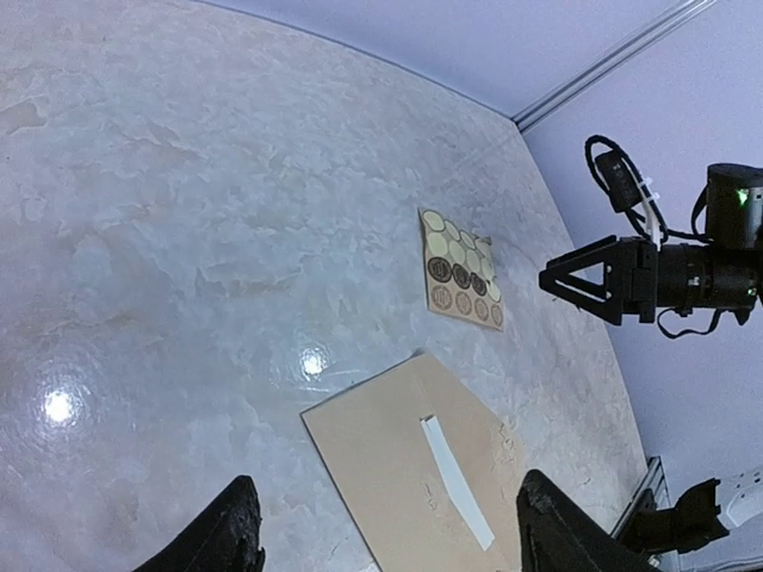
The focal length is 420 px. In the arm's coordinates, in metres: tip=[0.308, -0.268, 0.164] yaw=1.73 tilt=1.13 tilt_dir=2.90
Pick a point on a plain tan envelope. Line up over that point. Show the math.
Plain tan envelope: pixel (366, 431)
Where the gripper would land: (207, 493)
Error right in the image ≈ 0.109 m
Error up in the image ≈ 0.051 m
Image right, in the arm's axes = (cos(yaw), sin(yaw)) = (cos(1.73), sin(1.73)) = (-0.159, 0.987)
Image up, in the arm's axes = (-sin(yaw), cos(yaw)) = (-0.987, -0.159)
Move = error right × image right + error up × image up = 0.109 × (-0.159, 0.987) + 0.051 × (-0.987, -0.159) = (-0.068, 0.099) m
Target = tip + move = (0.308, -0.268) + (-0.068, 0.099) = (0.240, -0.169) m
Distance to move = √((-0.068)² + 0.099²) = 0.120 m
Lined up already (within 0.02 m)? 0.120 ≥ 0.02, so no
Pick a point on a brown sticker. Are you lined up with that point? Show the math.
Brown sticker: pixel (438, 267)
Where the gripper would land: (207, 493)
Error right in the image ≈ 0.189 m
Error up in the image ≈ 0.216 m
Image right, in the arm's axes = (cos(yaw), sin(yaw)) = (cos(1.73), sin(1.73)) = (-0.159, 0.987)
Image up, in the arm's axes = (-sin(yaw), cos(yaw)) = (-0.987, -0.159)
Move = error right × image right + error up × image up = 0.189 × (-0.159, 0.987) + 0.216 × (-0.987, -0.159) = (-0.243, 0.152) m
Target = tip + move = (0.308, -0.268) + (-0.243, 0.152) = (0.065, -0.116) m
Distance to move = √((-0.243)² + 0.152²) = 0.287 m
Lined up (within 0.02 m)? 0.287 ≥ 0.02, so no
